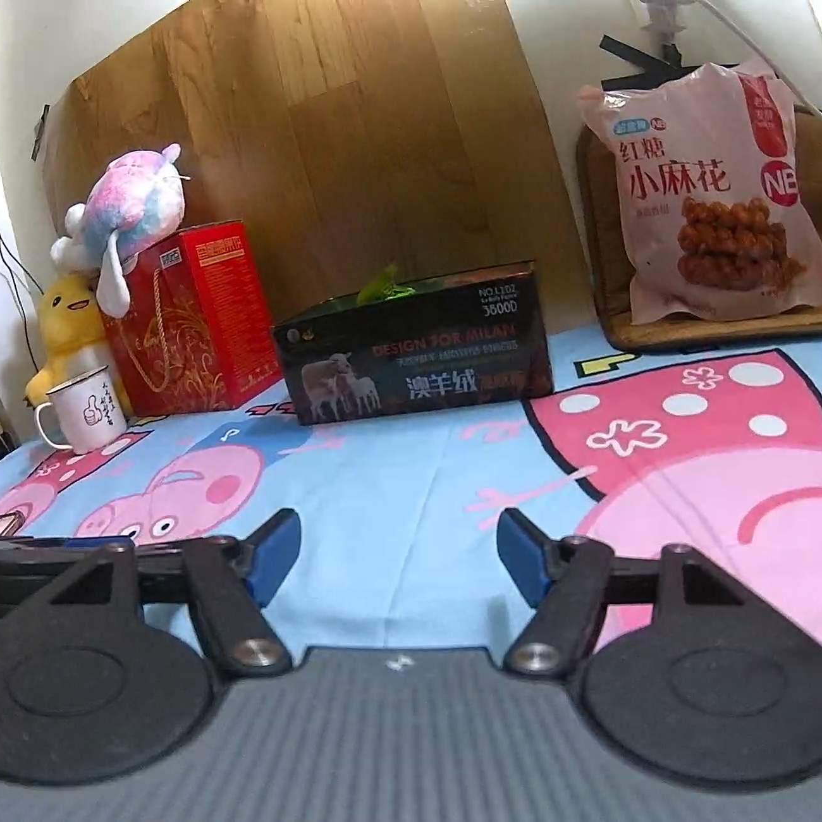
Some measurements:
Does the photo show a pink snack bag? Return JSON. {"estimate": true}
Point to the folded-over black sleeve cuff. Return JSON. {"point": null}
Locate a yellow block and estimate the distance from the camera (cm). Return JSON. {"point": null, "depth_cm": null}
